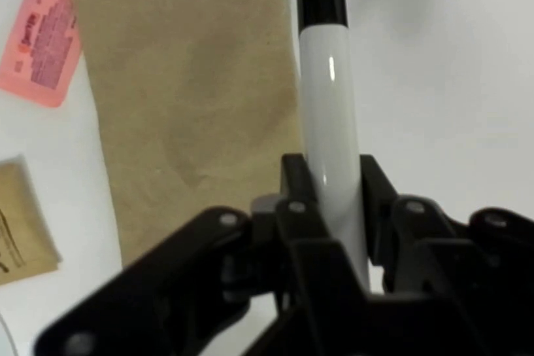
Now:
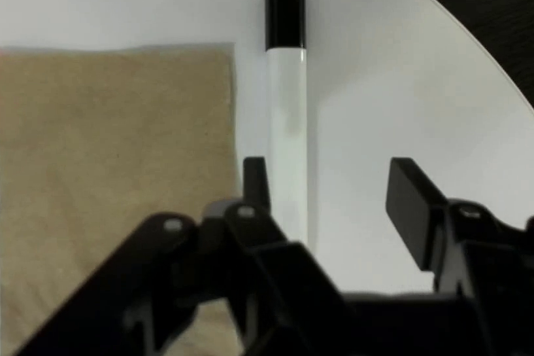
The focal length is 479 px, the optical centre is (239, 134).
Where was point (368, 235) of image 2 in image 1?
[415, 118]
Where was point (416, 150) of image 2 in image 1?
[456, 38]
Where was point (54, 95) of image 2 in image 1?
[131, 21]
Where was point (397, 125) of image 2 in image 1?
[438, 18]
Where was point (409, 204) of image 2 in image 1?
on the gripper
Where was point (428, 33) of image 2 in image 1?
out of view
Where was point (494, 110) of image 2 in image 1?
out of view
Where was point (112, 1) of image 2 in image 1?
out of view
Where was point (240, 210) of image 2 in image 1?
on the gripper
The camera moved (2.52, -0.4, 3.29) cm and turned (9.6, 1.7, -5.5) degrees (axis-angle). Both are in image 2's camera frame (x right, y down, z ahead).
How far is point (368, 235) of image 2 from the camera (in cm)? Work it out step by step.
Match in image 1: (415, 118)
Lens distortion: small
With the camera's turn undone = (415, 118) rotated by (-9.6, -1.7, 5.5) degrees = (398, 215)
Disparity in x = 398 − 368 = 30 px
Pixels from centre = 398 − 239 = 159 px
Depth = (focal length × move right − pixels from centre × move ahead) / disparity = (479 × 2.52 − 159 × 3.29) / 30 = (1207.08 − 523.11) / 30 = 683.97 / 30 = 22.8 cm
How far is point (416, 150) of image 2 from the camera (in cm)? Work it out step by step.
Match in image 1: (456, 38)
Lens distortion: small
With the camera's turn undone = (456, 38) rotated by (-9.6, -1.7, 5.5) degrees = (440, 140)
Disparity in x = 440 − 416 = 24 px
Pixels from centre = 440 − 239 = 201 px
Depth = (focal length × move right − pixels from centre × move ahead) / disparity = (479 × 2.52 − 201 × 3.29) / 24 = (1207.08 − 661.29) / 24 = 545.79 / 24 = 22.7 cm
